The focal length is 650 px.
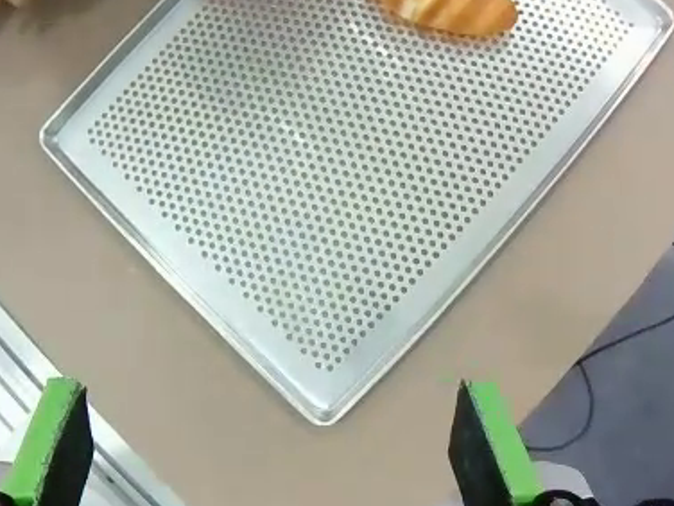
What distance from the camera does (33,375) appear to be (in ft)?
1.96

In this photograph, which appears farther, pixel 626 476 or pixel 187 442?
pixel 626 476

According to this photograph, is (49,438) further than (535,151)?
No

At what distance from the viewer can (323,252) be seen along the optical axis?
0.45 metres

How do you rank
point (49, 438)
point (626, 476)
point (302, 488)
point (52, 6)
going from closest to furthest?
point (49, 438), point (302, 488), point (52, 6), point (626, 476)

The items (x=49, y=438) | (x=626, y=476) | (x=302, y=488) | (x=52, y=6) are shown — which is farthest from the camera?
(x=626, y=476)

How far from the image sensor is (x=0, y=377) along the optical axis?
1.968ft

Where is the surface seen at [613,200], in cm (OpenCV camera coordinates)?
(20.1, -3.5, 44.1)

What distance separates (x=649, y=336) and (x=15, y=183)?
4.240 ft

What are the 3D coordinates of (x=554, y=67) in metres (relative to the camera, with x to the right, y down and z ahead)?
(0.163, -0.133, 0.449)

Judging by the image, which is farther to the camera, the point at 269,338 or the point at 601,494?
the point at 601,494

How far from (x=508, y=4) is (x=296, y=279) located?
244mm

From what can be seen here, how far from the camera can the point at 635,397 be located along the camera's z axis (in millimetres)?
1311

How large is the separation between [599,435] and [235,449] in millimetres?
1112

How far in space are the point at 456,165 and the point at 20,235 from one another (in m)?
0.33

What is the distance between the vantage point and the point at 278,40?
46.1cm

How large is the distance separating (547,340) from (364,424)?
0.457 ft

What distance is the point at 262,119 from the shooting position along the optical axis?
0.46m

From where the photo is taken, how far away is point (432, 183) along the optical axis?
1.470 feet

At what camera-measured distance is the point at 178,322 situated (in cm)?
45.3

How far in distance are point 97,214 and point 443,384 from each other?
27.9 cm

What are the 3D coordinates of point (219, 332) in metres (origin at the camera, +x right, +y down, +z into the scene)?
(-0.079, 0.055, 0.435)

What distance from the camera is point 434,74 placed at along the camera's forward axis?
0.45 metres
